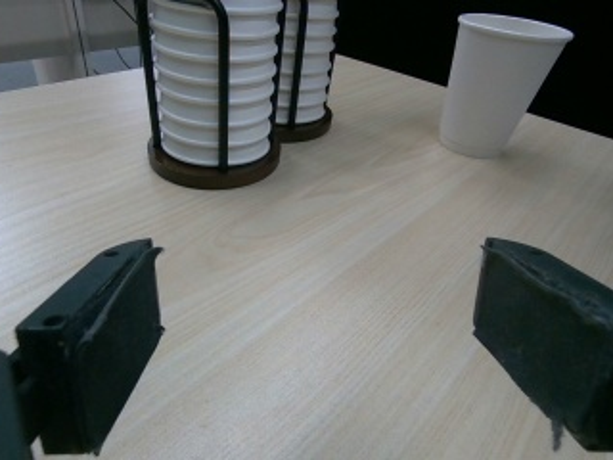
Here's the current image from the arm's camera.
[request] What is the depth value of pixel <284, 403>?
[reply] 17.7 centimetres.
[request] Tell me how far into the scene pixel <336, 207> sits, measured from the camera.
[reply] 30.2 centimetres.
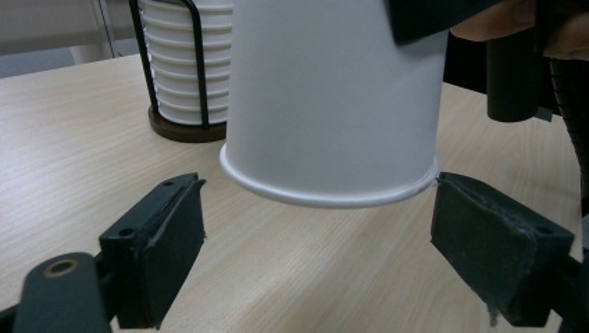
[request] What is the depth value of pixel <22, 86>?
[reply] 35.6 centimetres.
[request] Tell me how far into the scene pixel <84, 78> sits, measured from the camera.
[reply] 39.0 centimetres.
